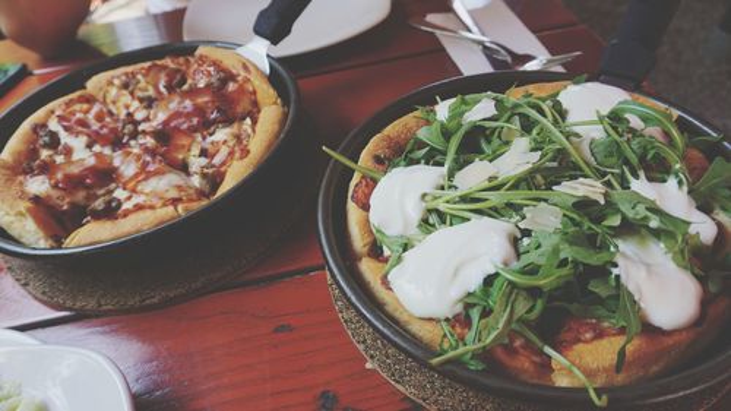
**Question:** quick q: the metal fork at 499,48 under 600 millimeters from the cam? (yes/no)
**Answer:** No.

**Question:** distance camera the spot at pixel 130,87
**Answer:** The range from the camera to the spot at pixel 130,87 is 33.3 inches.

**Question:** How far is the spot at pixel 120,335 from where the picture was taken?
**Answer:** The spot at pixel 120,335 sits 27.1 inches from the camera.

